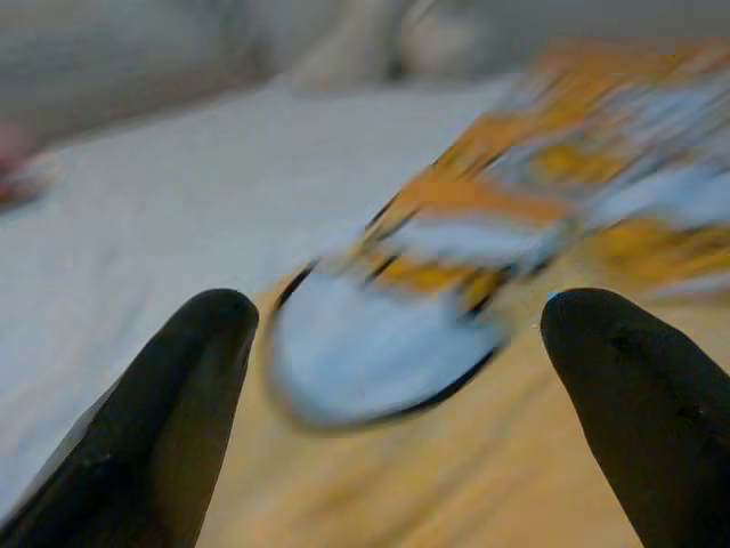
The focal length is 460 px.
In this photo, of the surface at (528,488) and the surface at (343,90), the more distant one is the surface at (343,90).
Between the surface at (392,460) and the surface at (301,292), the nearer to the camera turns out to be the surface at (392,460).
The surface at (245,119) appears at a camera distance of 0.76 m.
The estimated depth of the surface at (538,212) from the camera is 0.31 m.
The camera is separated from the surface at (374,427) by 0.20 m.
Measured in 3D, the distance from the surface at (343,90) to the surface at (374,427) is 0.70 m.
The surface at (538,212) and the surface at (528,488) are 0.20 m apart.
